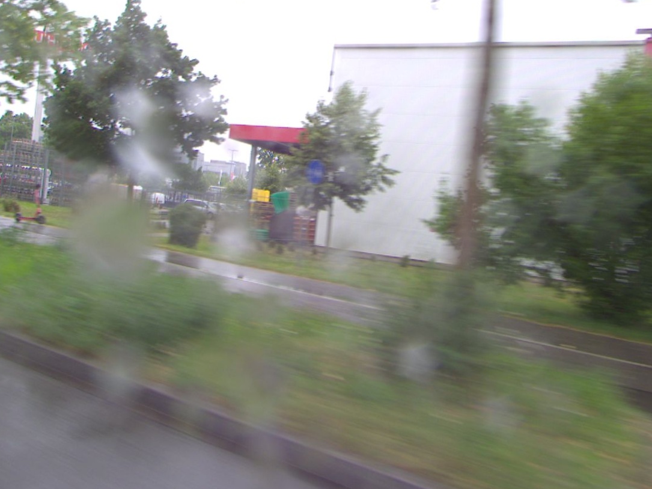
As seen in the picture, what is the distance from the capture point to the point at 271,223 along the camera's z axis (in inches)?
1068

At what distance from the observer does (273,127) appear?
34572mm

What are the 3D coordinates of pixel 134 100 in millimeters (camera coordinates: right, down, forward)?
(-9892, -7176, 29920)

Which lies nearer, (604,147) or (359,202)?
(604,147)

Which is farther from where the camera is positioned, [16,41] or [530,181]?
[16,41]

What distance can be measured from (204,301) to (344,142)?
583 inches

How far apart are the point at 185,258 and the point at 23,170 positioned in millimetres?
34633

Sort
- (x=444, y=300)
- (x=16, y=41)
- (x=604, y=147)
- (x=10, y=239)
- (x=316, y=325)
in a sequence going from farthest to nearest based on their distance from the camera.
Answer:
(x=16, y=41), (x=10, y=239), (x=604, y=147), (x=316, y=325), (x=444, y=300)

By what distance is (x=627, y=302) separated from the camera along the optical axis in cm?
1129

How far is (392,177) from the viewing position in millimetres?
25360

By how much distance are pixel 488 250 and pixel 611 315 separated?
2.54 metres

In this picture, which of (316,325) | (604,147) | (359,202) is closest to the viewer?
(316,325)

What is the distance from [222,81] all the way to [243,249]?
9.61m

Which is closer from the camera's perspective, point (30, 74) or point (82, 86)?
point (30, 74)

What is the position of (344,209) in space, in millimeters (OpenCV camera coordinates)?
(765, -1492, 26194)

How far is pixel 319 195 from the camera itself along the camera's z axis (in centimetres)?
2119

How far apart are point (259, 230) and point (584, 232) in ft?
62.3

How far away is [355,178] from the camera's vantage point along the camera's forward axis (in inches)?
819

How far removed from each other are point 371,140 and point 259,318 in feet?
50.6

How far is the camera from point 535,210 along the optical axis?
1117 cm

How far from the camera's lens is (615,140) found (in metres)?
10.0

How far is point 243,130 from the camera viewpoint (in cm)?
3539

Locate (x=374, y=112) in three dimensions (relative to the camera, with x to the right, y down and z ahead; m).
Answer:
(2.09, -5.54, 25.69)
